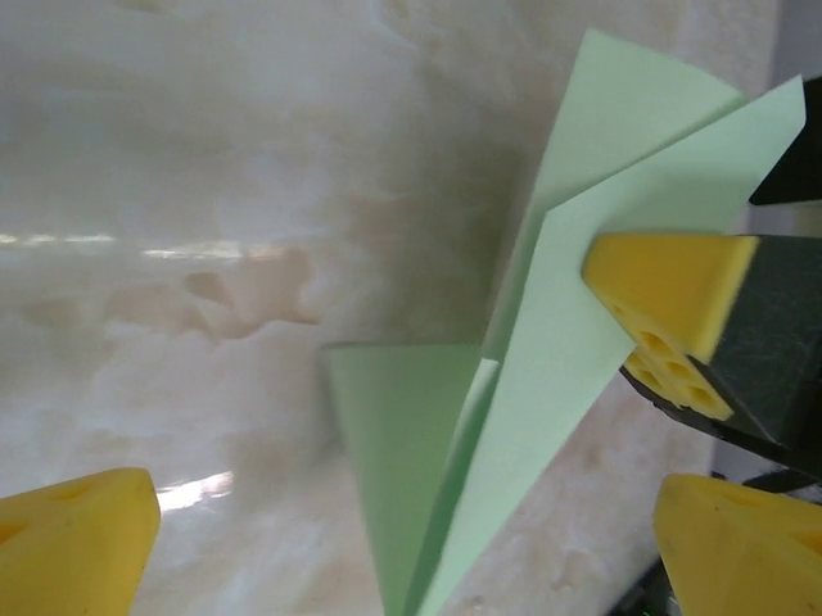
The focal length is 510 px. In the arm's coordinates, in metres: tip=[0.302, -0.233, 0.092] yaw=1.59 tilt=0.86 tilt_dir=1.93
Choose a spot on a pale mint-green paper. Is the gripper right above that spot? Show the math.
Pale mint-green paper: pixel (665, 134)
Spot straight below the gripper: (209, 395)
Error right in the image: about 0.096 m
Error up in the image: about 0.073 m
Image right, in the arm's axes = (cos(yaw), sin(yaw)) = (cos(1.59), sin(1.59)) = (-0.019, 1.000)
Image up, in the arm's axes = (-sin(yaw), cos(yaw)) = (-1.000, -0.019)
Move = error right * image right + error up * image up = 0.096 * (-0.019, 1.000) + 0.073 * (-1.000, -0.019) = (-0.075, 0.095) m
Target = tip + move = (0.302, -0.233) + (-0.075, 0.095) = (0.227, -0.138) m
Distance to move = sqrt((-0.075)^2 + 0.095^2) = 0.121 m
Lined up (within 0.02 m)? 0.121 >= 0.02, so no
